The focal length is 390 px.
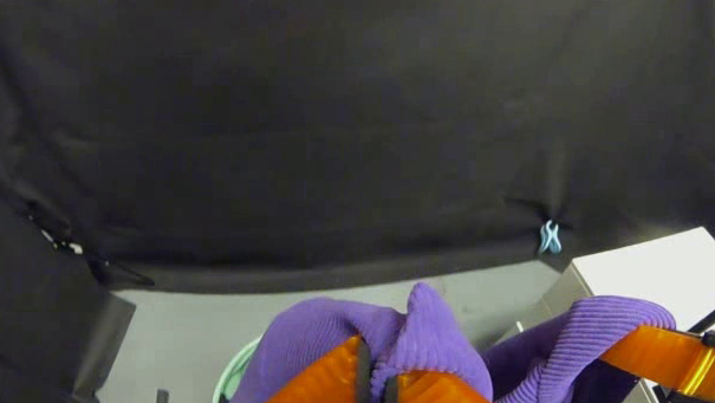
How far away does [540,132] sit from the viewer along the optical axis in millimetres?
815

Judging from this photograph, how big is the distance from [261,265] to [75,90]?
673mm

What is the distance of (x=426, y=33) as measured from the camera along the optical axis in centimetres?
59.2

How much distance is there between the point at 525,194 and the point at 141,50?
98.8 cm

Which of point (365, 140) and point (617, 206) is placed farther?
point (617, 206)

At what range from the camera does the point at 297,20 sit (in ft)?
1.757

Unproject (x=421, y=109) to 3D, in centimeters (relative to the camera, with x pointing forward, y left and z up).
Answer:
(71.1, -12.4, 20.4)

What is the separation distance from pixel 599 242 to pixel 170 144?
4.583ft

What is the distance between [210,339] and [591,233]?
131.4cm

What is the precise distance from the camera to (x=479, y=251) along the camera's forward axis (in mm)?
1150

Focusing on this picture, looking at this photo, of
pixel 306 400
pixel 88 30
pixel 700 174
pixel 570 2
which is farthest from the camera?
pixel 700 174

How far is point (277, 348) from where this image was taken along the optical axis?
16.1 cm

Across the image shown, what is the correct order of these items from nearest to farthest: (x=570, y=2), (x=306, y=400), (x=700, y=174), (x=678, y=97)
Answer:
(x=306, y=400) → (x=570, y=2) → (x=678, y=97) → (x=700, y=174)

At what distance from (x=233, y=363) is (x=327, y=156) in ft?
1.572

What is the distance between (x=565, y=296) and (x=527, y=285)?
632 mm

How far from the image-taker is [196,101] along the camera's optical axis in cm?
60.7

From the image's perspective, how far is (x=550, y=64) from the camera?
0.673 metres

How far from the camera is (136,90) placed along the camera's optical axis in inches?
22.02

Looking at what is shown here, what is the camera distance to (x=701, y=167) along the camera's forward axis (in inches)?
39.42

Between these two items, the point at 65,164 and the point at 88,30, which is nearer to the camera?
the point at 88,30

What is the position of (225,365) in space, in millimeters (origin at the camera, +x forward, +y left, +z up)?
(853, 345, -485)

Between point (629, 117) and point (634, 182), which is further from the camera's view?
point (634, 182)

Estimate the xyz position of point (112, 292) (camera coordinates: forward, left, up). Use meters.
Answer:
(0.913, 0.717, -0.314)
